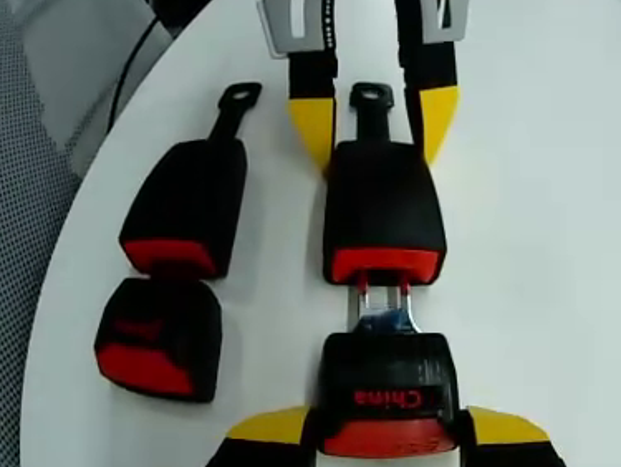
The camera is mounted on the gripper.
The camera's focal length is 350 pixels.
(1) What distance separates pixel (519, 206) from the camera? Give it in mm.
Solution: Roughly 182 mm from the viewpoint.
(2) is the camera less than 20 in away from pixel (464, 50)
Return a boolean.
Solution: true
